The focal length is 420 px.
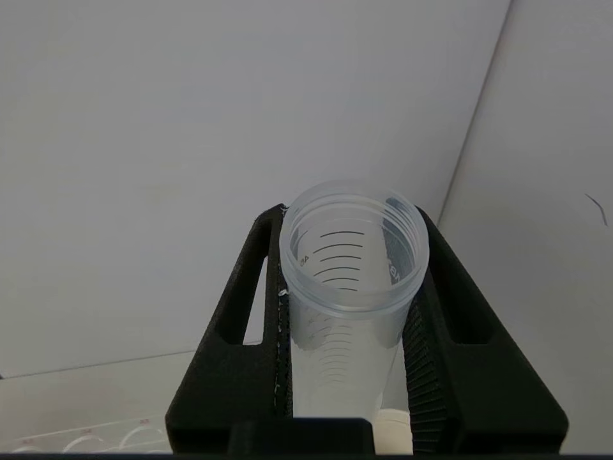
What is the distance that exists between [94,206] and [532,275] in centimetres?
29.4

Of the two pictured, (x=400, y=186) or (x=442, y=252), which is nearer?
(x=442, y=252)

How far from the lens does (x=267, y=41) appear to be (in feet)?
0.796

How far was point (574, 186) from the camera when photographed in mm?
227

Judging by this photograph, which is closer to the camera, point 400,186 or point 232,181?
point 232,181

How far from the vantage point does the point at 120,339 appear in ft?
1.225

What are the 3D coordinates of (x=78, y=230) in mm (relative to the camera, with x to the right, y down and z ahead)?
(-161, 0, 291)

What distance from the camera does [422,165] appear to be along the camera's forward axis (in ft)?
1.078

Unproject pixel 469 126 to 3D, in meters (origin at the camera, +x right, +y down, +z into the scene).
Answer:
(0.123, -0.078, 0.314)

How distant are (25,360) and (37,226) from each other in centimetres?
15.6

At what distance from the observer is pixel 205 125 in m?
0.265

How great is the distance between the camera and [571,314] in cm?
23.9

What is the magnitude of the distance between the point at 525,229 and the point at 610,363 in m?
0.090

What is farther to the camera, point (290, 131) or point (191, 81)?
point (290, 131)

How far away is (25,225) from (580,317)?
13.85 inches

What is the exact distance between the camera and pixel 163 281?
0.341 m

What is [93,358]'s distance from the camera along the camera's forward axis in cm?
38.2

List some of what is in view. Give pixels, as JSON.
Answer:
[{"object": "empty clear graduated test tube", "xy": [351, 255]}]
